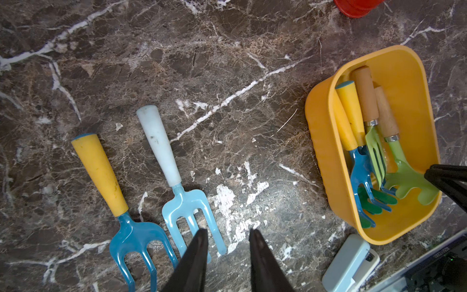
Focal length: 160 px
Measured end to end, the handle at (86, 144) is approximately 10.1 centimetres.
In camera coordinates, the light blue hand rake at (188, 201) has a depth of 23.0 centimetres.
The depth of the handle at (86, 144) is 19.1 centimetres.
